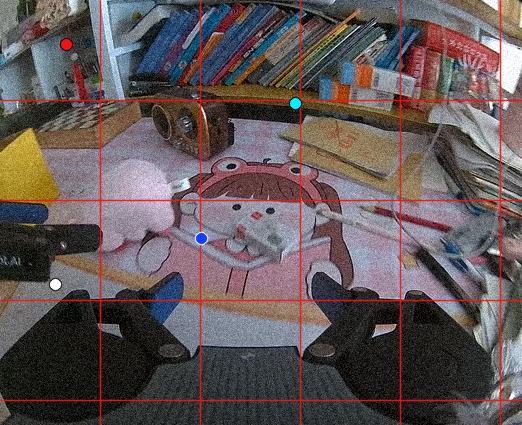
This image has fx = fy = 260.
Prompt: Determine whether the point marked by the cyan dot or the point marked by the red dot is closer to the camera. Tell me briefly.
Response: Going with the point marked by the cyan dot.

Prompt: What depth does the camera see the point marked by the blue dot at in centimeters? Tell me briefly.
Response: 24.9 cm, roughly.

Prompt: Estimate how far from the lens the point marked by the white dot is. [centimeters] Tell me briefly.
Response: Approximately 19.5 cm.

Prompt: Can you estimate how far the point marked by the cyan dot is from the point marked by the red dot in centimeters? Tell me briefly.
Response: Around 88.1 cm, point to point.

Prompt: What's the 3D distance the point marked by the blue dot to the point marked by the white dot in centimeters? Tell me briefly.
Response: Best guess: 16.9 cm.

